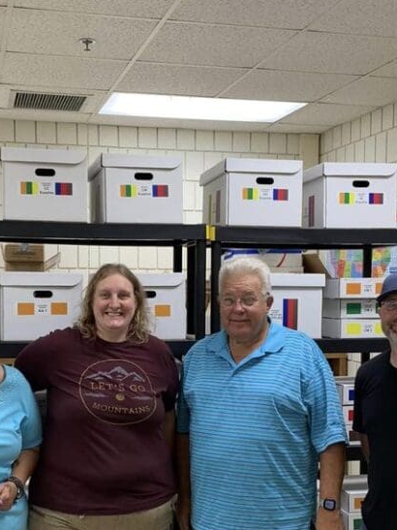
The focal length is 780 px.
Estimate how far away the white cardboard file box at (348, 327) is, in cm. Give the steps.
Endpoints: (321, 328), (381, 327)
Physical span ≈ 24.8 cm
Span in the image = √((381 - 321)² + (328 - 327)²) = 60 px
Distance = focal length · physical span / span in the image = 780 · 24.8 / 60 = 322.4 cm
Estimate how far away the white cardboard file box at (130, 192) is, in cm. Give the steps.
Endpoints: (90, 187), (183, 187)
Physical span ≈ 36.4 cm
Span in the image = 183 - 90 = 93 px
Distance = focal length · physical span / span in the image = 780 · 36.4 / 93 = 305.3 cm
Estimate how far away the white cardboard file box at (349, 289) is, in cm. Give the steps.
Endpoints: (324, 289), (381, 290)
Physical span ≈ 23.6 cm
Span in the image = √((381 - 324)² + (290 - 289)²) = 57 px
Distance = focal length · physical span / span in the image = 780 · 23.6 / 57 = 322.9 cm
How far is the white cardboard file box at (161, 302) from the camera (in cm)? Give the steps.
Endpoints: (163, 271), (164, 340)
Physical span ≈ 27.3 cm
Span in the image = √((164 - 163)² + (340 - 271)²) = 69 px
Distance = focal length · physical span / span in the image = 780 · 27.3 / 69 = 308.6 cm
